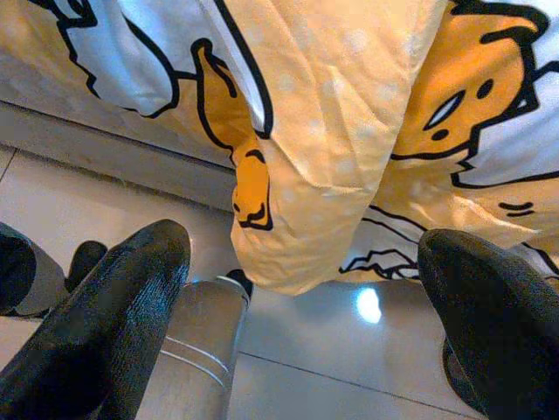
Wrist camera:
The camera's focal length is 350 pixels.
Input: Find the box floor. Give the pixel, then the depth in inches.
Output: I'd need a view that shows the box floor, and this one doesn't.
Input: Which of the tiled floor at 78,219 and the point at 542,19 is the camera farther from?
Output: The tiled floor at 78,219.
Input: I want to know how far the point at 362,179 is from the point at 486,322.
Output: Approx. 5.8 in.
